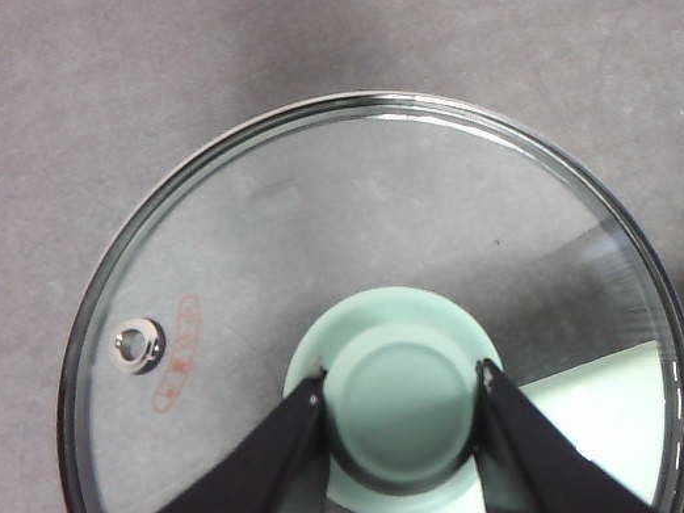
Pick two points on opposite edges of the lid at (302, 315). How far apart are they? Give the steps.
True size ≈ 15.3 cm
Edges: (74, 325), (675, 301)
Apparent size = sqrt((675 - 74)^2 + (325 - 301)^2) = 601 px
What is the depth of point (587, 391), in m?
0.27
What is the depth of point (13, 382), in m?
0.34
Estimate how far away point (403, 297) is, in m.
0.12
